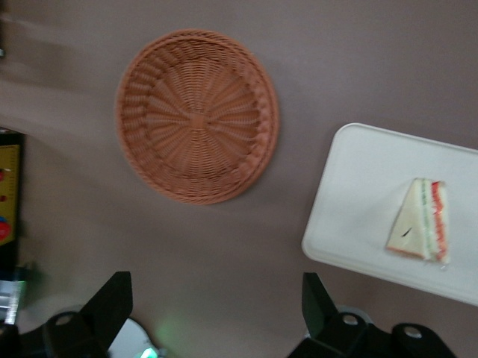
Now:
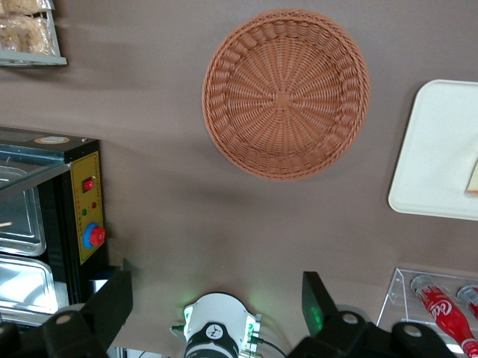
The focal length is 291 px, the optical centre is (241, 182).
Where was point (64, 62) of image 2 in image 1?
[1, 53]
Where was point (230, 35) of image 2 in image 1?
[145, 47]
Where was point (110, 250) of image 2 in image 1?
[20, 250]
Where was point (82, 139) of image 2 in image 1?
[3, 130]
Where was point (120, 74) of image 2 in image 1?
[52, 73]
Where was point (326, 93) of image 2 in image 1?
[243, 120]
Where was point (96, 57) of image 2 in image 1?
[31, 53]
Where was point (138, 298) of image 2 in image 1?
[42, 308]
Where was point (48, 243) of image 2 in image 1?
out of view
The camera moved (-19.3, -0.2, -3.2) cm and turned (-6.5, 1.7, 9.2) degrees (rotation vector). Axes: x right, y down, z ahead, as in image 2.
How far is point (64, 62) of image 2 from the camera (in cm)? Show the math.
In image 1: (1, 53)
Lens distortion: small
With the camera's turn undone = (1, 53) rotated by (6.5, -1.7, -9.2) degrees = (-49, 52)
Disparity in x = -49 − 64 = -113 px
Pixels from centre = -49 − 241 = -290 px
Depth = (focal length × move right − pixels from centre × move ahead) ÷ disparity = (291 × (-19.3) − (-290) × (-3.2)) ÷ (-113) = (-5616.3 − 928) ÷ (-113) = -6544.3 ÷ (-113) = 57.9 cm
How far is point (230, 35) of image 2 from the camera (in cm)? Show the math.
In image 1: (145, 47)
Lens distortion: small
With the camera's turn undone = (145, 47) rotated by (6.5, -1.7, -9.2) degrees = (105, 22)
Disparity in x = 105 − 230 = -125 px
Pixels from centre = 105 − 241 = -136 px
Depth = (focal length × move right − pixels from centre × move ahead) ÷ disparity = (291 × (-19.3) − (-136) × (-3.2)) ÷ (-125) = (-5616.3 − 435.2) ÷ (-125) = -6051.5 ÷ (-125) = 48.4 cm
